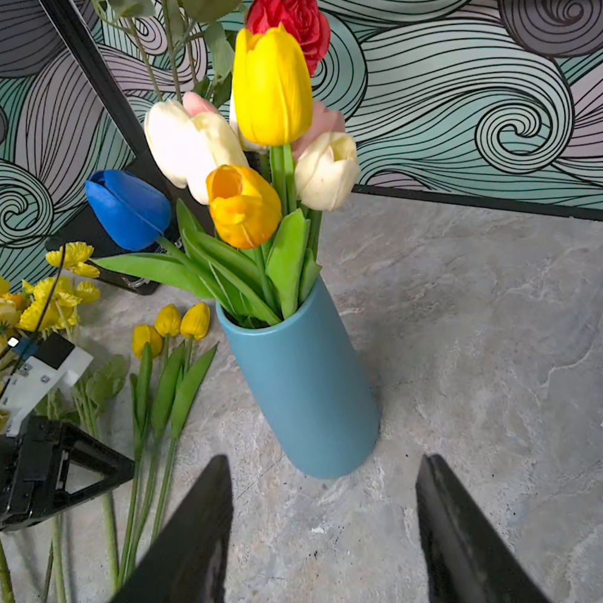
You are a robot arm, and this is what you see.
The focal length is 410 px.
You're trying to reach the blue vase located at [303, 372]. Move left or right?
left

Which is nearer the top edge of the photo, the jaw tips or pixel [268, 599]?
The jaw tips

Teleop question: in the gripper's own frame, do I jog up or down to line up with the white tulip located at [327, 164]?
up

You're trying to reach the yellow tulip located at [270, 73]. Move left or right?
left

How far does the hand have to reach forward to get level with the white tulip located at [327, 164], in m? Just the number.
0.128

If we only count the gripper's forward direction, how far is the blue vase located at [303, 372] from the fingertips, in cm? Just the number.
15.6

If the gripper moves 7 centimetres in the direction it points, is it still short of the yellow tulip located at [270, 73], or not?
Yes

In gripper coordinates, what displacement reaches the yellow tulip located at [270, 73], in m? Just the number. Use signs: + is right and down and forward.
[-0.021, -0.073, 0.109]

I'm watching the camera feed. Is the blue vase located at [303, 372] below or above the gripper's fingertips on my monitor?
Above

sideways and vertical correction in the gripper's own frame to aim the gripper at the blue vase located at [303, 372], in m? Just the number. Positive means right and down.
[-0.013, 0.113]

